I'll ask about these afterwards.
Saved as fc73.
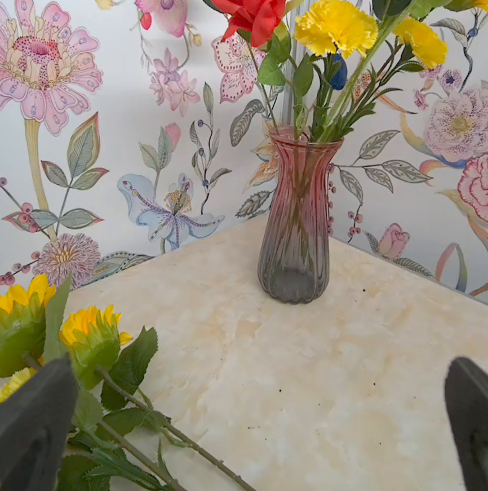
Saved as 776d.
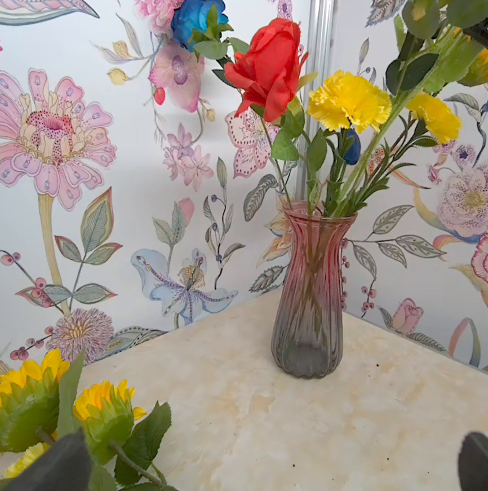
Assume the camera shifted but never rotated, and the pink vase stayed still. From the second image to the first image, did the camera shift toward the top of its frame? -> No.
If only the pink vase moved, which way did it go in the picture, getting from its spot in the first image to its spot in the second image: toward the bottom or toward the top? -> Toward the bottom.
